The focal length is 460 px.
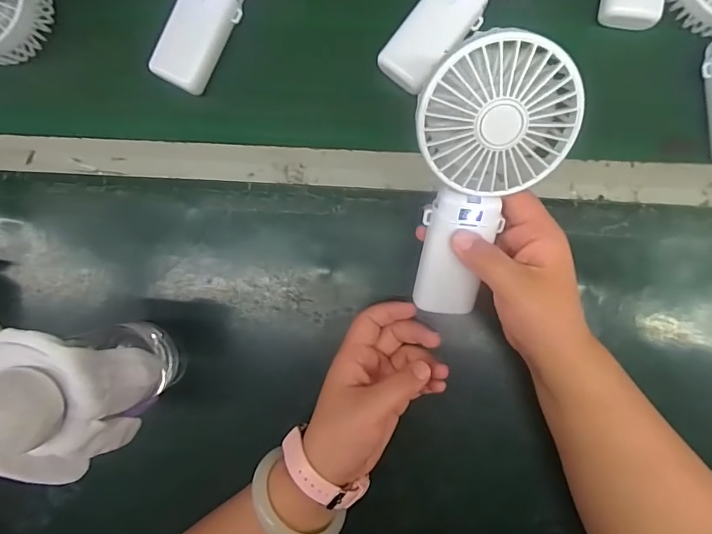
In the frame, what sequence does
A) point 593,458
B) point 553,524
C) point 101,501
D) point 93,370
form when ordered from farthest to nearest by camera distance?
1. point 101,501
2. point 553,524
3. point 593,458
4. point 93,370

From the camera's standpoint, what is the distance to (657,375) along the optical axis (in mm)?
358

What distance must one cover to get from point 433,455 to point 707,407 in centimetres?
21.7

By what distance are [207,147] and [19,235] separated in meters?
0.164

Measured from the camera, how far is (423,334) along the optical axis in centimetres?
34.1

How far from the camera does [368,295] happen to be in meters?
0.373

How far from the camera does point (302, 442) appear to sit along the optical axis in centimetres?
32.8

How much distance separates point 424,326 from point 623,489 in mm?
161

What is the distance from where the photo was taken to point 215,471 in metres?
0.394

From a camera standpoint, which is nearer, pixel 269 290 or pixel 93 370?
pixel 93 370

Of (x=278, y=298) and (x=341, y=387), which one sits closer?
(x=341, y=387)

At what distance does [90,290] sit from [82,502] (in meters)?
0.176

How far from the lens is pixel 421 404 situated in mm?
366

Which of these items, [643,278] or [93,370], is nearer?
[93,370]

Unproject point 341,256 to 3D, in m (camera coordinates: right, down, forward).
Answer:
(-0.012, -0.008, 0.373)

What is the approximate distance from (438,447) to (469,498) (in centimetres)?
4.8

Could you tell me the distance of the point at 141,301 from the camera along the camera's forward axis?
38.3 cm

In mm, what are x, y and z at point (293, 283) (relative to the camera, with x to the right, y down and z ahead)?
(-51, 13, 377)

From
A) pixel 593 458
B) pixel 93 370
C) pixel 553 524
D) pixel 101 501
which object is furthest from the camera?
pixel 101 501

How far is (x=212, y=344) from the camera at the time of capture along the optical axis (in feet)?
1.294

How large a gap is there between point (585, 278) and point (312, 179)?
0.234m

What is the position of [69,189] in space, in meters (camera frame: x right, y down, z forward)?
(-0.235, -0.063, 0.384)

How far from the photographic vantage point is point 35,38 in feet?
1.321
